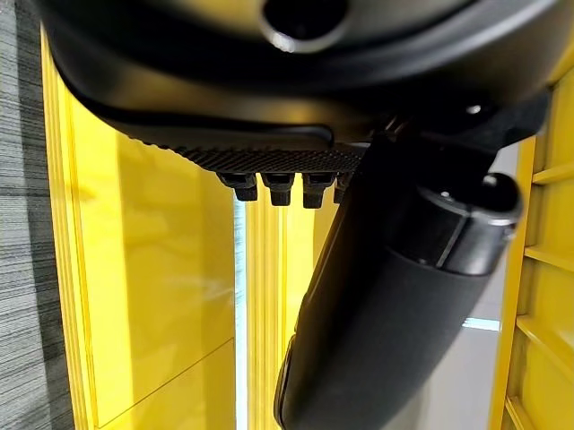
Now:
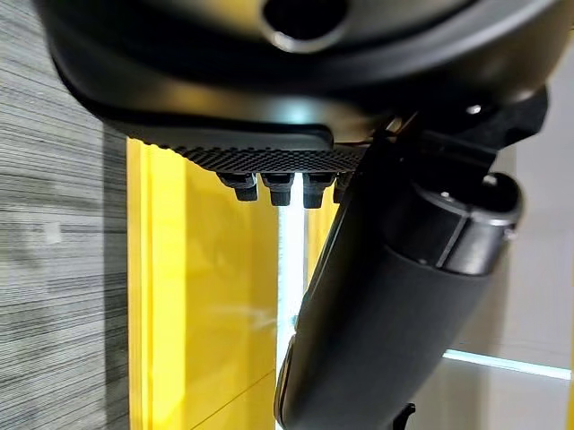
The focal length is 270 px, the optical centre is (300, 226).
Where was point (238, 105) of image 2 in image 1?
on the gripper
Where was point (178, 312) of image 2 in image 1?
[117, 282]
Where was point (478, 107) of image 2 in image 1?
on the gripper
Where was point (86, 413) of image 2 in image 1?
[25, 391]
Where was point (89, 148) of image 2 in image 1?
[3, 100]
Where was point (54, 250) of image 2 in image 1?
out of view
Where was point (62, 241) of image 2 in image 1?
out of view
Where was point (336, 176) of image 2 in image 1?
on the gripper
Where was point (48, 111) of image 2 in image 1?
out of view
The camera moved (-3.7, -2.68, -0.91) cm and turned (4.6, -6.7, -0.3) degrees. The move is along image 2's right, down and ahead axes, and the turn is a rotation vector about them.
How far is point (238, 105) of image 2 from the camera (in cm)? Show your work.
Match in image 1: it moves with the camera, so can't triangulate
Depth ≈ 5.9 cm
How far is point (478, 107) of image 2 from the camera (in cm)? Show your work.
Match in image 1: it moves with the camera, so can't triangulate
Depth ≈ 5.6 cm
